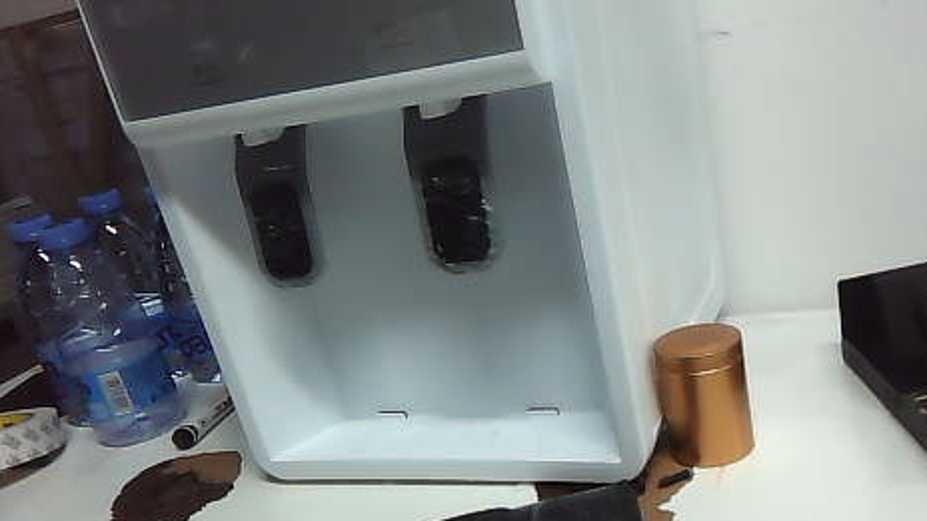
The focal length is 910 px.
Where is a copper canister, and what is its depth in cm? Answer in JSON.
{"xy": [698, 364], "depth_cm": 44.9}
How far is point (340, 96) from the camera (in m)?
0.41
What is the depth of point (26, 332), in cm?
67.7
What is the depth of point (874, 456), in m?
0.44
